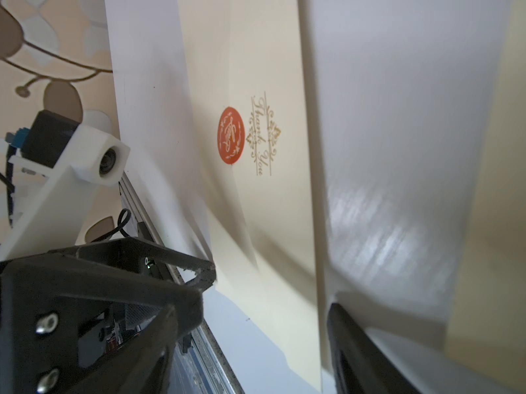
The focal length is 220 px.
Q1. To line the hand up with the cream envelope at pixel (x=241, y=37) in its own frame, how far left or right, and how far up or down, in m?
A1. The alignment correction needed for the cream envelope at pixel (x=241, y=37) in the gripper frame is 0.005 meters to the left and 0.103 meters up.

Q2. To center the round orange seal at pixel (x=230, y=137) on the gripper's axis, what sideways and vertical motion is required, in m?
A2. Move 0.013 meters to the left and 0.057 meters up.

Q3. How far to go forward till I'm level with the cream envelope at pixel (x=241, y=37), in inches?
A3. About 2.6 inches along the axis.

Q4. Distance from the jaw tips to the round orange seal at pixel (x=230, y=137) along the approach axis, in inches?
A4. That'd be 2.8 inches.

